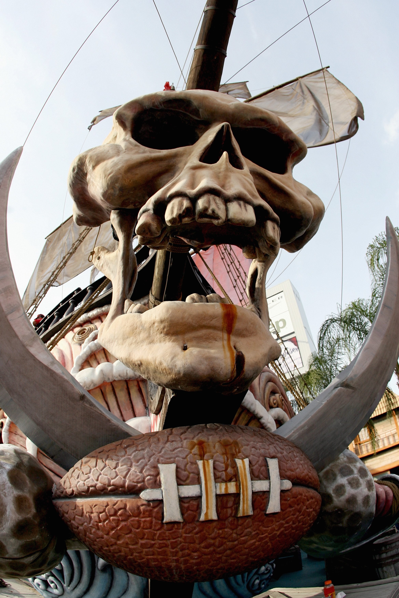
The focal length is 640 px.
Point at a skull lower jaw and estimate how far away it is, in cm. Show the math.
Location: (192, 346)
Opposite edges: (98, 337), (278, 351)
Size in the image = √((278 - 98)² + (351 - 337)²) = 181 px
Actual size ≈ 133.6 cm
Depth = focal length · actual size / size in the image = 640 · 133.6 / 181 = 472.4 cm
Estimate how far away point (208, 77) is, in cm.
630.3
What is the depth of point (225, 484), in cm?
464.7
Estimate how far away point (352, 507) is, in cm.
530.5
